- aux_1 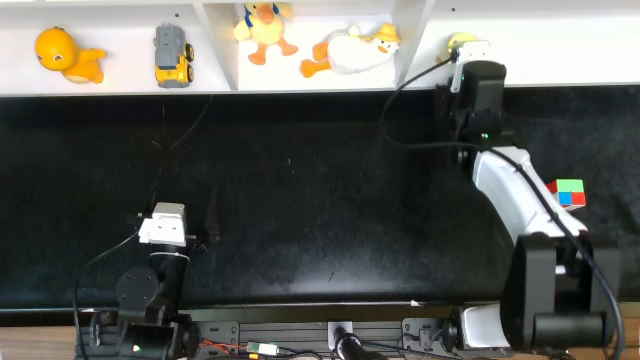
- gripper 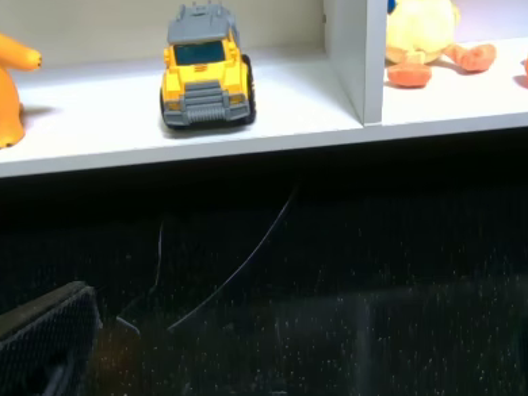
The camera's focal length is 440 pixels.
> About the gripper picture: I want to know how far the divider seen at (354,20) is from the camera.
approximately 30.3cm
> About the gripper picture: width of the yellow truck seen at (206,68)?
approximately 5.6cm
